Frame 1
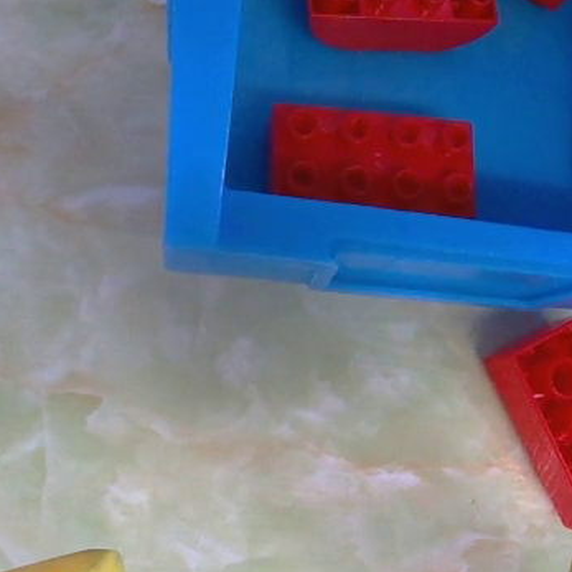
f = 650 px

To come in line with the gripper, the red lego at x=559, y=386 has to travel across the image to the left.
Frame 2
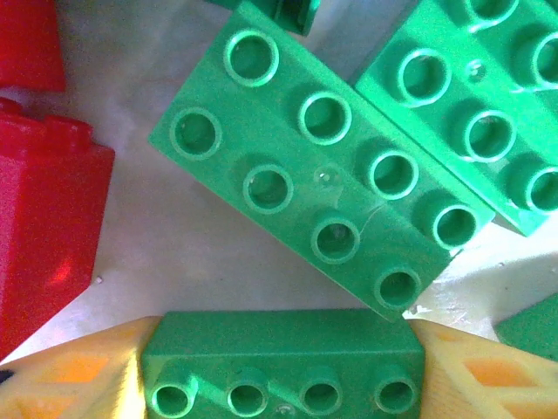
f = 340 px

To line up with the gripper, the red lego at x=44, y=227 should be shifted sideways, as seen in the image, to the right.
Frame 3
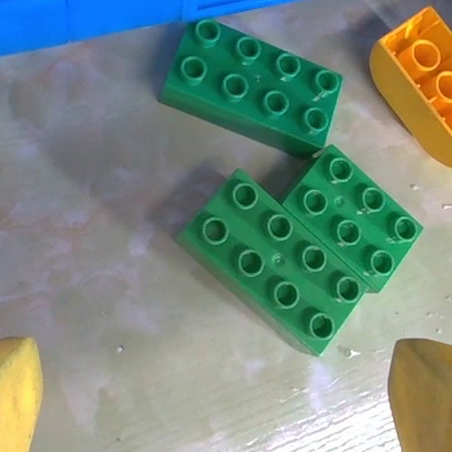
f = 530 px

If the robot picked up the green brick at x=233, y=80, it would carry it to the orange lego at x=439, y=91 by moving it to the right in the frame.
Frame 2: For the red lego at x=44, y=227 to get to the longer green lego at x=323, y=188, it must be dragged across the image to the right.
